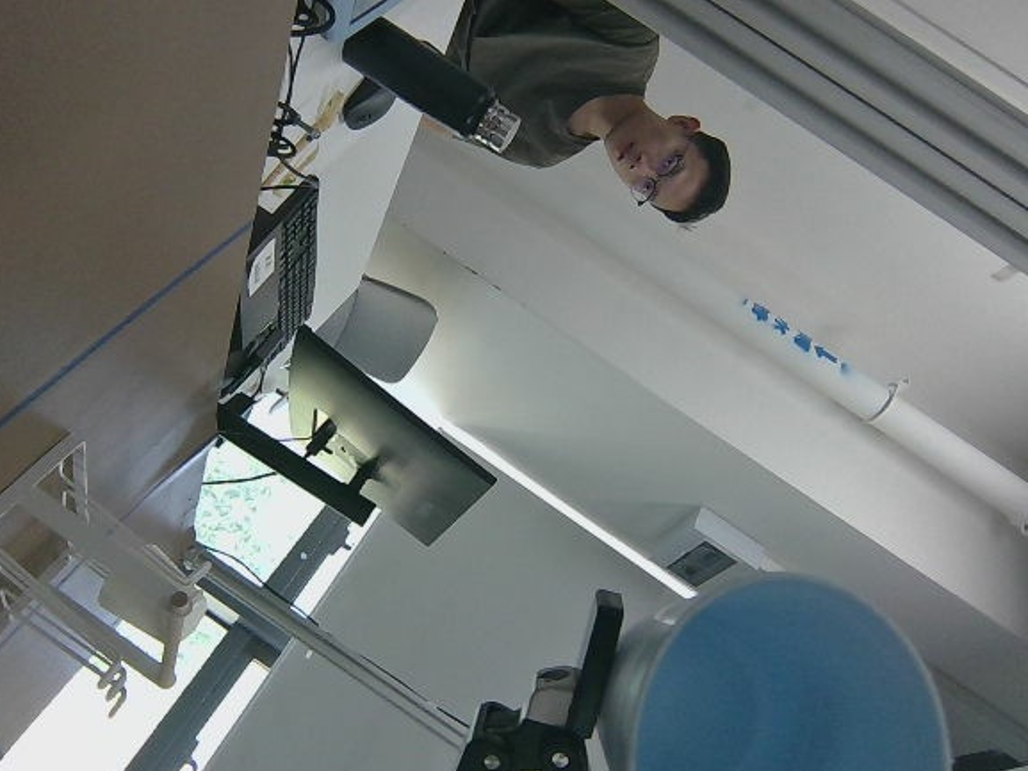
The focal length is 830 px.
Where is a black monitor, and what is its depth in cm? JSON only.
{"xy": [373, 442], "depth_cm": 115.8}
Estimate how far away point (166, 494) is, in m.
1.092
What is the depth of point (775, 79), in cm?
45.8
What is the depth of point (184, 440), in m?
1.014
